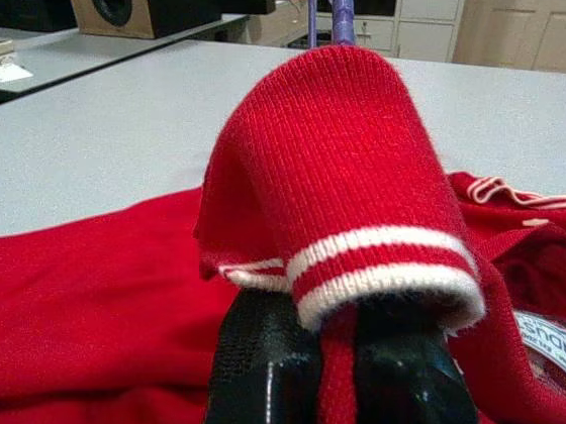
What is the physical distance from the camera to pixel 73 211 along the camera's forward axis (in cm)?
32.5

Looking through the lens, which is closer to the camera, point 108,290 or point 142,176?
point 108,290

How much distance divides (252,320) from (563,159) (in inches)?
17.61

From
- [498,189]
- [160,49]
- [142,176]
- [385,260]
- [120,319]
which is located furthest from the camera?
[160,49]

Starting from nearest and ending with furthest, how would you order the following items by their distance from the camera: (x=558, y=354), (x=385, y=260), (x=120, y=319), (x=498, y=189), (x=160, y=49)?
(x=385, y=260) < (x=558, y=354) < (x=120, y=319) < (x=498, y=189) < (x=160, y=49)

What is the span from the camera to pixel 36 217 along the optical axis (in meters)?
0.319

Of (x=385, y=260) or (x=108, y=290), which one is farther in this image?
(x=108, y=290)

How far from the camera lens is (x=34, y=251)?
0.860 feet

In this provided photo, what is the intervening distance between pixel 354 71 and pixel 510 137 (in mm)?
451

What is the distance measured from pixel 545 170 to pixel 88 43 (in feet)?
2.867

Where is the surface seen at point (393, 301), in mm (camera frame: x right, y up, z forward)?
(17, -14, 62)

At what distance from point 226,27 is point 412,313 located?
1.112 m

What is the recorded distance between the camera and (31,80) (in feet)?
2.106

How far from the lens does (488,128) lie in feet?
1.509

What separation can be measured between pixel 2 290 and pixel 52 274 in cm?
2.6

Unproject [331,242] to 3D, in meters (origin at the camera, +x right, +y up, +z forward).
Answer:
(0.007, -0.004, 0.055)

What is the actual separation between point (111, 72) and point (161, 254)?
0.544 m

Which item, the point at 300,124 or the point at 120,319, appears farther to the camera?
the point at 120,319

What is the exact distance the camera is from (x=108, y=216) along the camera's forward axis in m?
0.297

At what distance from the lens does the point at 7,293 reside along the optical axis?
226 mm

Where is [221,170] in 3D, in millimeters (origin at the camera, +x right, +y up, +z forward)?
(-11, 7, 71)

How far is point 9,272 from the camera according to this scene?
0.801 feet

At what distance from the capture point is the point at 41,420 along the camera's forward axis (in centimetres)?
16.5
